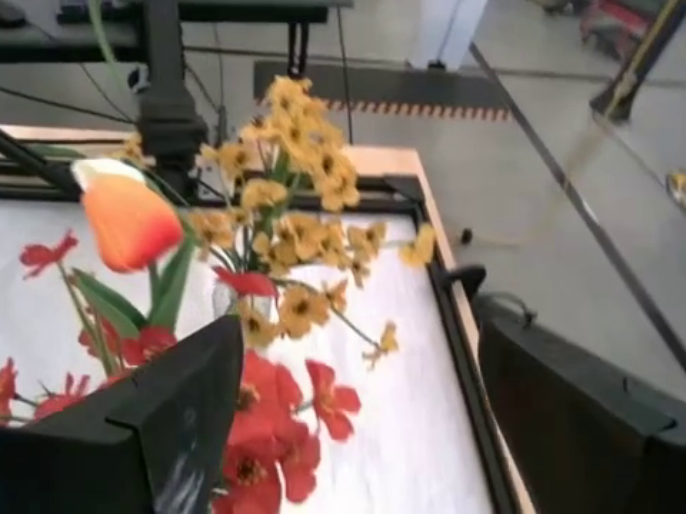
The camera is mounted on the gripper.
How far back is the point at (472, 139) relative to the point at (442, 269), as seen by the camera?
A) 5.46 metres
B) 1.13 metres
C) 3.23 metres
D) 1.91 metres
D)
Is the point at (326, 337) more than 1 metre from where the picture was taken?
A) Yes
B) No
B)
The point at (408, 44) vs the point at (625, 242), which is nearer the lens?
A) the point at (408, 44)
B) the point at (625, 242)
B)
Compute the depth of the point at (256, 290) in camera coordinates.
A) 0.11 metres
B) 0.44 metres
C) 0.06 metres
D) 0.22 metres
D)
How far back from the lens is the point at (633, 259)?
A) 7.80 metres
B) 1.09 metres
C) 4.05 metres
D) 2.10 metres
D)
